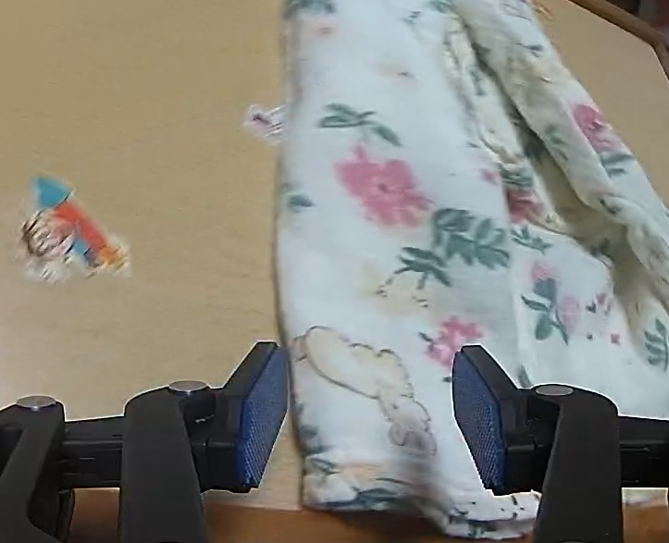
proximity winner the point at (573,43) vs the floral garment at (430,221)	The floral garment at (430,221).
depth to the point at (209,428)	11.1 centimetres.
the point at (567,308) camera range	27.2 centimetres.
the point at (585,154) distance from viewpoint	28.1 centimetres.
camera distance difference the point at (3,8) vs the point at (169,450)	13.6 centimetres.
true distance the point at (585,154) to the point at (169,450)	24.1 centimetres.
